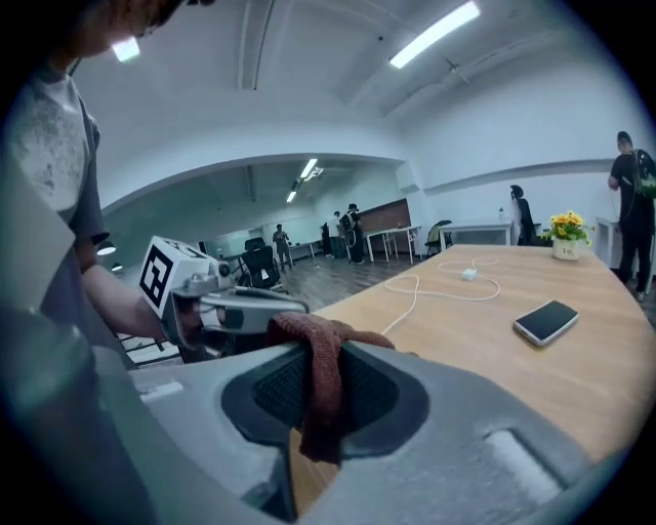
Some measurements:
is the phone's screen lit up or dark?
it's dark.
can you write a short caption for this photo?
a gripper holds a brown cloth by a wooden table in a bright, open office.
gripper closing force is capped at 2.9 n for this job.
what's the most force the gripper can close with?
2.9 n
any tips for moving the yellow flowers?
hold the pot, keep it upright, and don't squeeze the blooms.
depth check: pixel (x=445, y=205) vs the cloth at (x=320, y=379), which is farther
pixel (x=445, y=205)
